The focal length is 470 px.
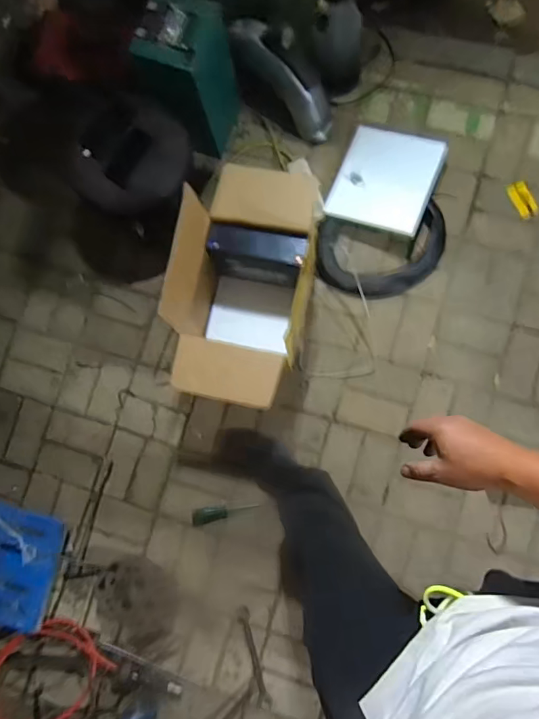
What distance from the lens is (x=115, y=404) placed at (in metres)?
1.357

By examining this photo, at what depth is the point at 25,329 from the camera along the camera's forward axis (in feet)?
4.754

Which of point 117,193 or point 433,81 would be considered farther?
point 433,81

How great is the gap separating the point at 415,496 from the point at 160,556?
27.95 inches

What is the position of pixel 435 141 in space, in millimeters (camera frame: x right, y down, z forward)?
(455, -578, 1348)

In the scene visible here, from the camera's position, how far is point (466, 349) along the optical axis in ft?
4.119

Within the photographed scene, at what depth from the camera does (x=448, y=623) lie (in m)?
0.432

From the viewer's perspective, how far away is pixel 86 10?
1753 mm

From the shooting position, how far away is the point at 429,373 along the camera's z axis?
4.141 feet

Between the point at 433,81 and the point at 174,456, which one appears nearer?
the point at 174,456

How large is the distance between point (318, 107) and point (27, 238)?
91.5cm

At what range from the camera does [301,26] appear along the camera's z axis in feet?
4.576

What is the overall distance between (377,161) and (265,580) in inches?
46.39

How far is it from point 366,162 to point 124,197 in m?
0.653

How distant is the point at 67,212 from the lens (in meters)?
1.427

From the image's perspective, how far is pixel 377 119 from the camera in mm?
1460

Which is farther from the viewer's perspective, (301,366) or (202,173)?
(202,173)

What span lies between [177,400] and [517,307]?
959mm

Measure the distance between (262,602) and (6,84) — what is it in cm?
154.2

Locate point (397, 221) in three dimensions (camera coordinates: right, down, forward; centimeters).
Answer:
(34.0, -35.2, 128.6)

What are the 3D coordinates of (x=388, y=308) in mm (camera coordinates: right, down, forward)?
(327, -129, 1299)
